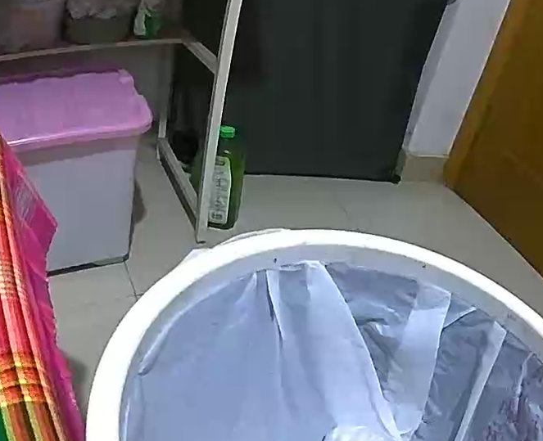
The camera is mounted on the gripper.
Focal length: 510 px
<question>Could you check which is nearer to the camera, the spot at pixel [452, 400] or the spot at pixel [29, 422]? Return JSON.</question>
<answer>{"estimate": "spot at pixel [29, 422]"}</answer>
<question>What's the z-distance of the spot at pixel [506, 374] from the camera? (in centimeters) Return JSON.</question>
<answer>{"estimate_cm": 25.7}</answer>
<question>Compute the depth of the spot at pixel [145, 308] in camera coordinates. (in centimeters) Return JSON.</question>
<answer>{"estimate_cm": 21.0}</answer>
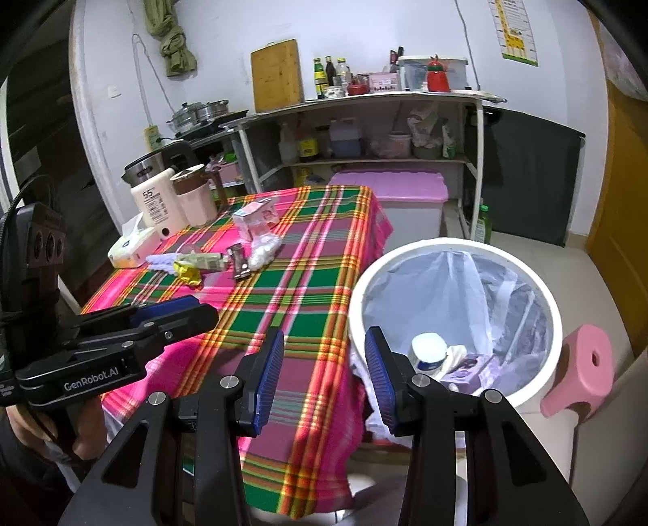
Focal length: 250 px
<question>Could you check which is nearer to the camera, the spot at pixel [346, 203] or the spot at pixel [342, 107]? Return JSON.</question>
<answer>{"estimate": "spot at pixel [346, 203]"}</answer>
<question>What's the z-distance of the spot at pixel [308, 365] from the camera? (in centimeters) Return JSON.</question>
<answer>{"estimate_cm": 21.7}</answer>
<question>Compute the depth of the spot at pixel [331, 155] in camera coordinates. (in centimeters) Return JSON.</question>
<answer>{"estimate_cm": 122.8}</answer>
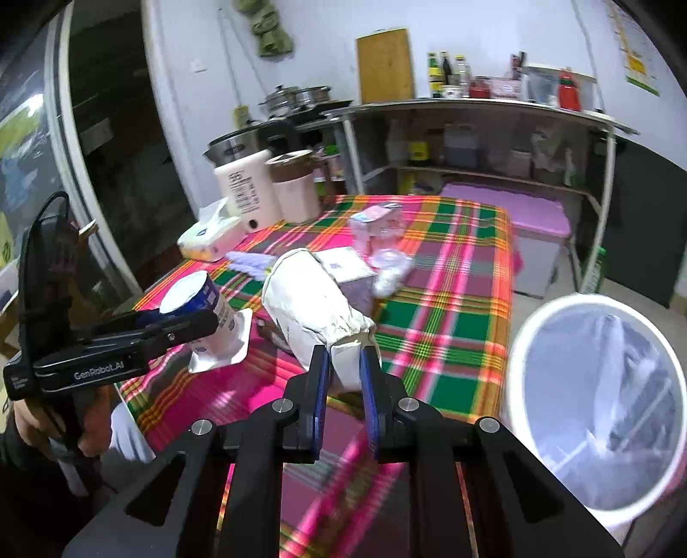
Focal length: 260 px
<question>Could you check which is nearer to the camera, the spot at pixel [418, 123] or the spot at pixel [393, 245]? Return JSON.</question>
<answer>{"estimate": "spot at pixel [393, 245]"}</answer>
<question>What's the z-distance of the spot at pixel [460, 255] from the camera? (in centimeters) Return JSON.</question>
<answer>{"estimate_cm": 31.6}</answer>
<question>Compute the depth of the spot at pixel [321, 152] in camera coordinates. (in centimeters) Return JSON.</question>
<answer>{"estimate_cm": 104.6}</answer>
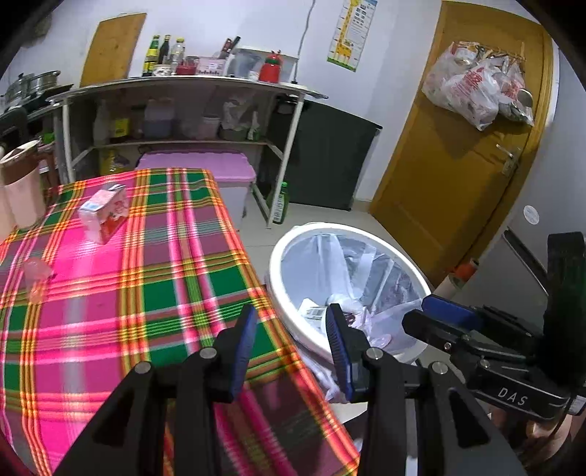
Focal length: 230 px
<question>Could you check which is nearer to the camera, the spot at pixel [441, 352] or the spot at pixel [127, 289]? Return JSON.</question>
<answer>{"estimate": "spot at pixel [127, 289]"}</answer>
<question>What's the z-distance of the spot at pixel [444, 175] from the camera? (in centimeters) Return JSON.</question>
<answer>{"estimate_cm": 104.8}</answer>
<question>Compute the depth of the spot at pixel [427, 148] in camera coordinates. (in centimeters) Return JSON.</question>
<answer>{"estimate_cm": 111.8}</answer>
